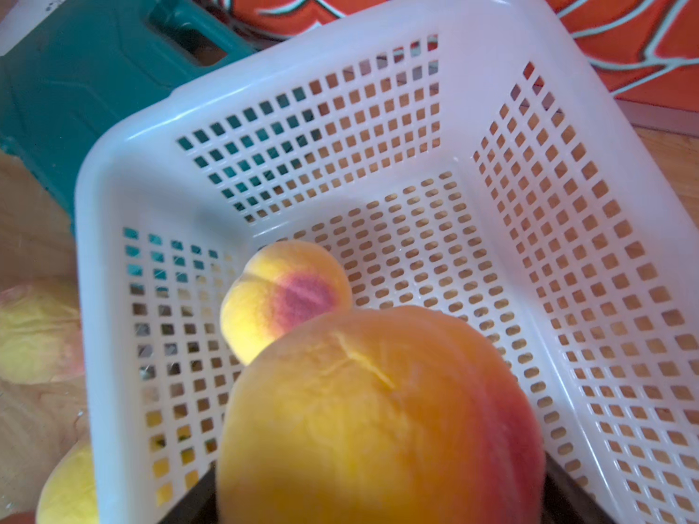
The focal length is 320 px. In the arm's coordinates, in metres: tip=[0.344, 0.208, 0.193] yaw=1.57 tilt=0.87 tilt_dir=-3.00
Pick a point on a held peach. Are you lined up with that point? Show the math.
Held peach: pixel (377, 428)
Spot straight below the gripper: (387, 456)
Error right in the image ~ 0.003 m
Error up in the image ~ 0.008 m
Image right, in the arm's axes = (cos(yaw), sin(yaw)) = (cos(1.57), sin(1.57)) = (0.001, 1.000)
Image up, in the arm's axes = (-sin(yaw), cos(yaw)) = (-1.000, 0.001)
Move = error right * image right + error up * image up = 0.003 * (0.001, 1.000) + 0.008 * (-1.000, 0.001) = (-0.008, 0.003) m
New position = tip + move = (0.344, 0.208) + (-0.008, 0.003) = (0.336, 0.211) m
Length of the move = sqrt((-0.008)**2 + 0.003**2) = 0.009 m
Lined up (within 0.02 m)? 0.009 < 0.02, so yes
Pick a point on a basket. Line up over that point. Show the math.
Basket: pixel (104, 194)
Spot straight below the gripper: (387, 456)
Error right in the image ~ -0.163 m
Error up in the image ~ 0.116 m
Image right, in the arm's axes = (cos(yaw), sin(yaw)) = (cos(1.57), sin(1.57)) = (0.001, 1.000)
Image up, in the arm's axes = (-sin(yaw), cos(yaw)) = (-1.000, 0.001)
Move = error right * image right + error up * image up = -0.163 * (0.001, 1.000) + 0.116 * (-1.000, 0.001) = (-0.116, -0.163) m
New position = tip + move = (0.344, 0.208) + (-0.116, -0.163) = (0.228, 0.045) m
Length of the move = sqrt((-0.116)**2 + (-0.163)**2) = 0.200 m
Lined up before the move (within 0.02 m)? 0.200 >= 0.02, so no
